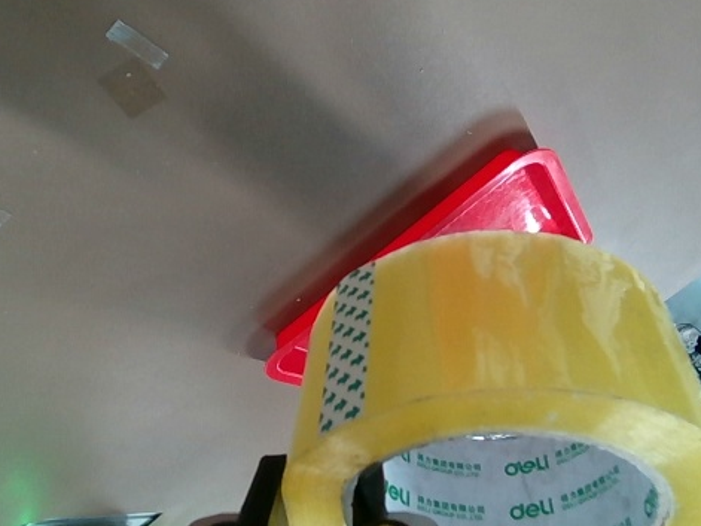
Prompt: What distance is the red tray located at column 502, row 197 from the camera at? Roughly is fine.
Response: 0.54 m.

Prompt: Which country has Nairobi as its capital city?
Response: Kenya

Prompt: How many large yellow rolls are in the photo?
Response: There is one large yellow roll.

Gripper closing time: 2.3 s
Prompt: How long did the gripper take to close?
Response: The gripper took 2.3 s to close.

Prompt: Can you tell me which is farther away, the point at column 302, row 242 or the point at column 106, row 260?
Response: The point at column 302, row 242.

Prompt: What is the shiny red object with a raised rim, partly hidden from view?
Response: It is a red plastic tray.

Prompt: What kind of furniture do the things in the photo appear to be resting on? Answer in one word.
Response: Table

Prompt: The point at column 215, row 215: how much farther than the tape located at column 517, row 338? Roughly is fine.
Response: 0.30 m.

Prompt: camera to the point at column 276, row 464 distance pls
Roughly is fine.
Response: 0.15 m.

